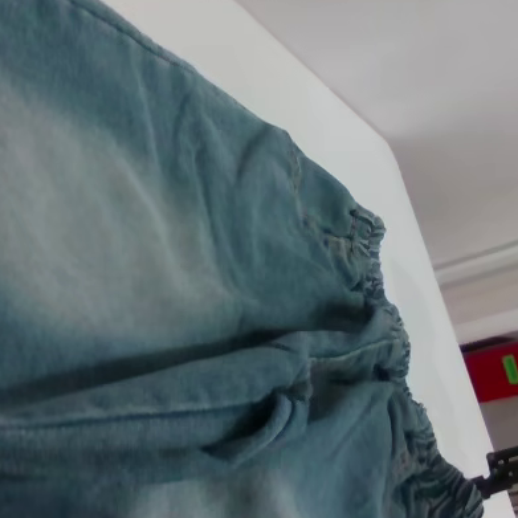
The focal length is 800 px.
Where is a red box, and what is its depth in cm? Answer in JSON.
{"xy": [512, 368], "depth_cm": 238.6}
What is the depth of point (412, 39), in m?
0.68
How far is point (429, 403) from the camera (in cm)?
65.8
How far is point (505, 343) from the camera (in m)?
2.39
